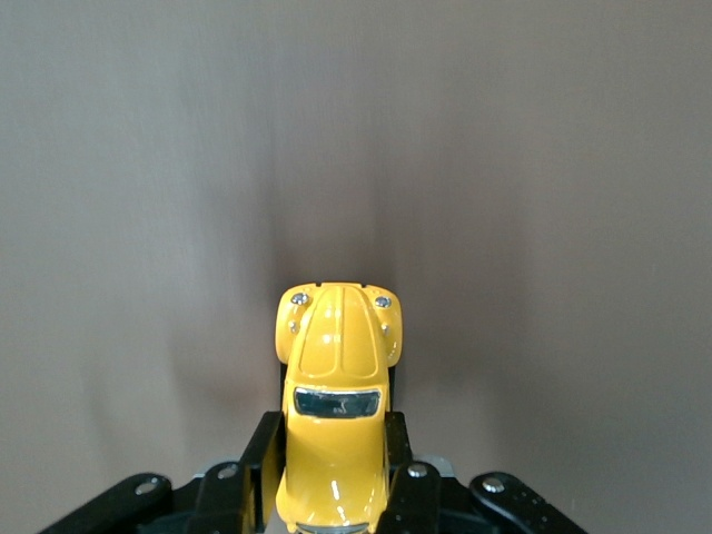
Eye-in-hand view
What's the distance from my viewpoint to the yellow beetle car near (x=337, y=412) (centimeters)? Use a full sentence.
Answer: Seen from the camera, the yellow beetle car near (x=337, y=412) lies at a depth of 14.0 cm.
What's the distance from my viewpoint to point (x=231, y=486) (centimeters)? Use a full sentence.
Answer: Seen from the camera, point (x=231, y=486) lies at a depth of 11.0 cm.
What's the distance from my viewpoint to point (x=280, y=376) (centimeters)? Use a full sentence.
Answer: Seen from the camera, point (x=280, y=376) lies at a depth of 16.9 cm.
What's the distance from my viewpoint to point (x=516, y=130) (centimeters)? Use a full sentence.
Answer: Seen from the camera, point (x=516, y=130) lies at a depth of 17.9 cm.
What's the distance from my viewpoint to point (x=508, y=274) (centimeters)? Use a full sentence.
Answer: Seen from the camera, point (x=508, y=274) lies at a depth of 18.6 cm.
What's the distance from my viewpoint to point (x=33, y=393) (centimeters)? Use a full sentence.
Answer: Seen from the camera, point (x=33, y=393) lies at a depth of 16.6 cm.
